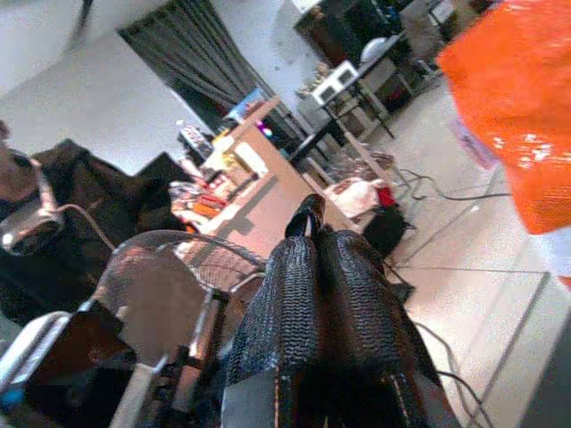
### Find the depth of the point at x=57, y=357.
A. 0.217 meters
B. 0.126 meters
B

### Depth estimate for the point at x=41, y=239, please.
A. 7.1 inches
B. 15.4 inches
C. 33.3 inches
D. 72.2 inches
C

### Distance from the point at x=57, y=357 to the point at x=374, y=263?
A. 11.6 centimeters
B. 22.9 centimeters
A

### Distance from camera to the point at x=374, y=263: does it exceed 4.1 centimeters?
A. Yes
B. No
A

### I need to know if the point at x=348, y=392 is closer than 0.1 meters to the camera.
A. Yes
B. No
A

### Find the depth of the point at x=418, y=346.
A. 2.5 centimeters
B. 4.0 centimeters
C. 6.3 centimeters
C

